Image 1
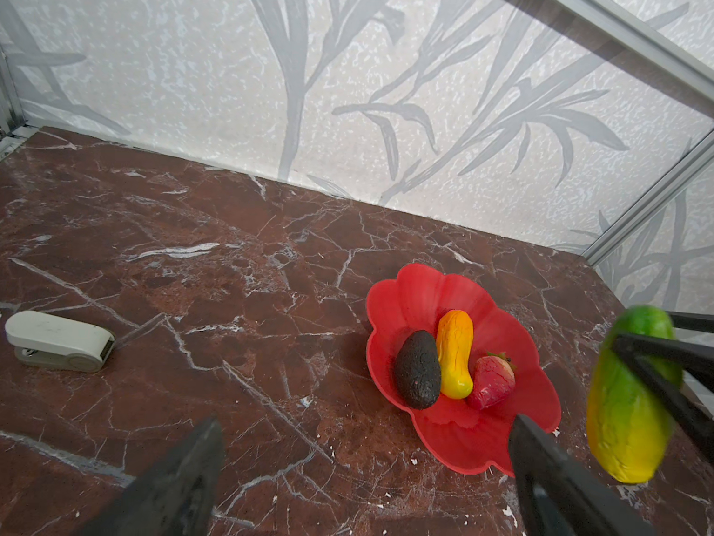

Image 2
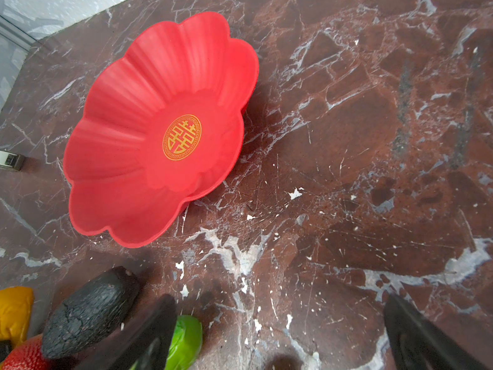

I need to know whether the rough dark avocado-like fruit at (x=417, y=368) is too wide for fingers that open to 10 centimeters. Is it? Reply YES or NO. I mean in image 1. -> NO
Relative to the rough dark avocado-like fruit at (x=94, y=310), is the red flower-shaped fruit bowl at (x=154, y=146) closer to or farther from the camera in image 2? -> farther
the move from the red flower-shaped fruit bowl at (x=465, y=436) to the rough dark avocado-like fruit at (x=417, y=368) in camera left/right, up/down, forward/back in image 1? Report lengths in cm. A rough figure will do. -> left: 5, up: 7 and back: 1
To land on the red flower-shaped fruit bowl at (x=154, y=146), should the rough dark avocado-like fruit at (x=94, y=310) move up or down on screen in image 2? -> up
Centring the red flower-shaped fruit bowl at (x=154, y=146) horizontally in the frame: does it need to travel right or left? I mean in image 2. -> right
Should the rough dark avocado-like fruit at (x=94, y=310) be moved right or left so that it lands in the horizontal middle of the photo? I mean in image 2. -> right
